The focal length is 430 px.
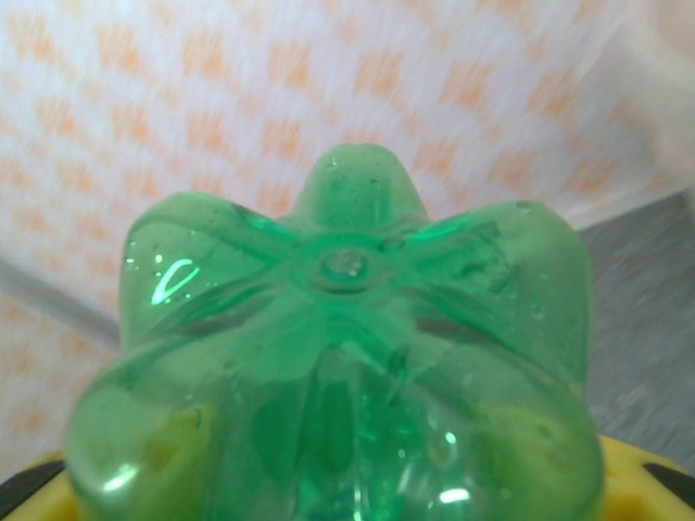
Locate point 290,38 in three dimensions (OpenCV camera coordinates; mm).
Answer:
(-63, -224, 433)

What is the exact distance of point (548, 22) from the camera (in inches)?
15.75

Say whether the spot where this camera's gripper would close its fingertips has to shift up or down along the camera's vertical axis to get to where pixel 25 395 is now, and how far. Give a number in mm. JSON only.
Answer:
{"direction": "down", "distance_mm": 195}

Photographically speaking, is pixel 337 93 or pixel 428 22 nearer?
pixel 428 22

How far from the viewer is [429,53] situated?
1.414 ft

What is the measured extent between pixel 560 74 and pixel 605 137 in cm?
9.8

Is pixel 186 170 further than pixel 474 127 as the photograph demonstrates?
Yes

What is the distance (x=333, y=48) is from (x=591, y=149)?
0.313m

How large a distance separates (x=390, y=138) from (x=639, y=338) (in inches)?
13.08

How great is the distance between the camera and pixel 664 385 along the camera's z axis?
36.7 cm

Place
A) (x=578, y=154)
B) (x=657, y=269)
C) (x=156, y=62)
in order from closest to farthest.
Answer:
(x=657, y=269) → (x=156, y=62) → (x=578, y=154)

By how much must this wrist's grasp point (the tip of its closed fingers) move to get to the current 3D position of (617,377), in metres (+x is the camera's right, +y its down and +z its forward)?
(0.248, 0.077, 0.300)

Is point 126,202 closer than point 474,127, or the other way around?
point 474,127

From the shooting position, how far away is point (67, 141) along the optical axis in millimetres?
548

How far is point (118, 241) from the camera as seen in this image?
0.673 meters

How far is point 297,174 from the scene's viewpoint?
55.2 cm

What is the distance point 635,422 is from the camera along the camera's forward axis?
36.3cm

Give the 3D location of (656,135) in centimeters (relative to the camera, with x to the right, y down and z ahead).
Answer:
(33.8, -13.5, 46.7)

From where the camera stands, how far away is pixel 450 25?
1.346 ft

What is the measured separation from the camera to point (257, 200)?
0.589 m

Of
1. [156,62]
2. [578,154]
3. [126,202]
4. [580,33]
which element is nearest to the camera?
[580,33]

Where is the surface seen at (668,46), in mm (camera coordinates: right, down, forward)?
(304, -203, 404)

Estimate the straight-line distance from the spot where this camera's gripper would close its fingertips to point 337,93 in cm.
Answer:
43.5

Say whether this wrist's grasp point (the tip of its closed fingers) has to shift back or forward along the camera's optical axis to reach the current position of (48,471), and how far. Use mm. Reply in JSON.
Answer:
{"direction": "back", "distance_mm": 32}

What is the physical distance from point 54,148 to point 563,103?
0.630 metres

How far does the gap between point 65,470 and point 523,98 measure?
496mm

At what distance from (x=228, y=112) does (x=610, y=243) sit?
1.535ft
